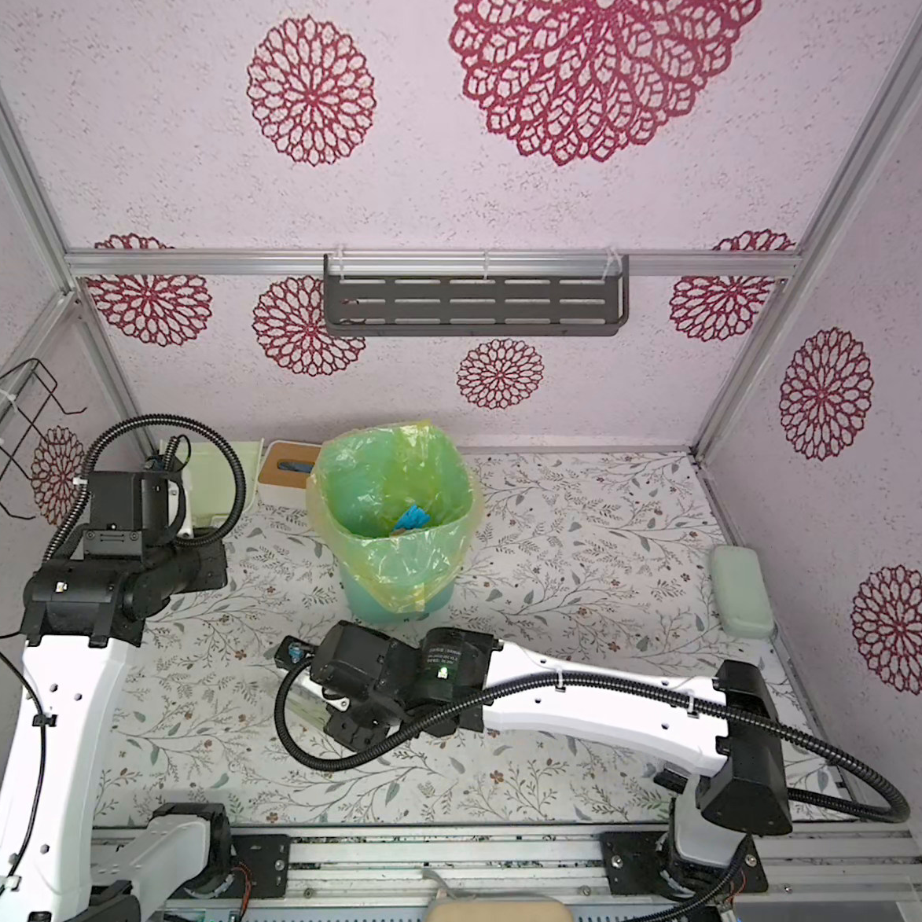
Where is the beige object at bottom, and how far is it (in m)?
(442, 911), 0.702 m
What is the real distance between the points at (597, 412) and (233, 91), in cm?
85.4
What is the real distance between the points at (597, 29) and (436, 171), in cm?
25.3
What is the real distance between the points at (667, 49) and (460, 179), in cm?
29.6
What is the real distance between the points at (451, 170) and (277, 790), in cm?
92.3
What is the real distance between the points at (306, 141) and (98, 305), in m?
0.466
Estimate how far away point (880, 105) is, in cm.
77.9
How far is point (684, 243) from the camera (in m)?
0.947
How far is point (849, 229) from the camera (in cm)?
87.8
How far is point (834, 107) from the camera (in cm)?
79.7
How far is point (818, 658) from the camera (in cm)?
95.8
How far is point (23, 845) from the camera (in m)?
0.374
